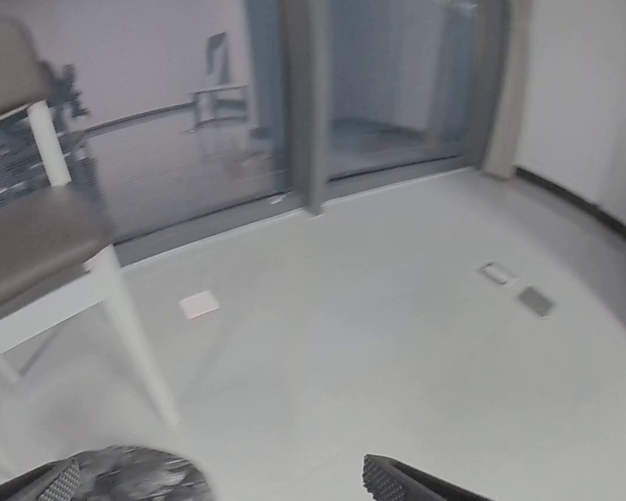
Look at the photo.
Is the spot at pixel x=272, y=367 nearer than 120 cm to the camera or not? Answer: yes
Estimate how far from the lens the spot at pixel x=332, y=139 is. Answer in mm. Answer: 1391 mm
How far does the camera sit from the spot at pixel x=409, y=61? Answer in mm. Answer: 1470 mm
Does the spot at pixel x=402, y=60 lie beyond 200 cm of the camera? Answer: no
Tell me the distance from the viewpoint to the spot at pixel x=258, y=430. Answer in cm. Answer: 51.6 cm
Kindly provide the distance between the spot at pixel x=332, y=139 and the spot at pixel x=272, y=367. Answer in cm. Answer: 107.9 cm
